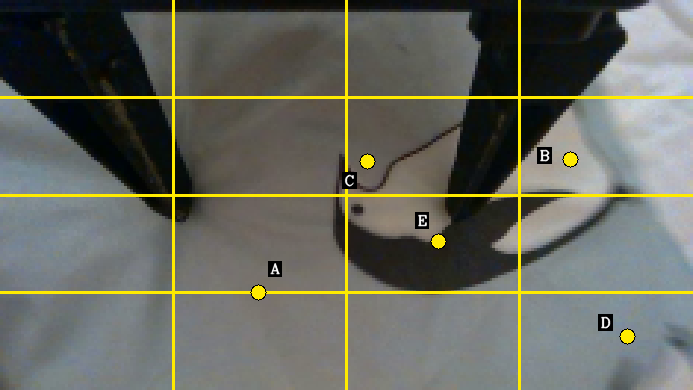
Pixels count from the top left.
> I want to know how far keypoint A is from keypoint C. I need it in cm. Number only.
6.5
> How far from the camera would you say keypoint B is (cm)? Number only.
14.2
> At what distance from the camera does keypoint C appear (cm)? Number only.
14.0
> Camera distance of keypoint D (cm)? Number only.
14.1
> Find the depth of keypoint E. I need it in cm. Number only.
13.8
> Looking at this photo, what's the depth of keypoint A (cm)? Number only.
13.1
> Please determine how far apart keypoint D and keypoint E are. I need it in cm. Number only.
8.7
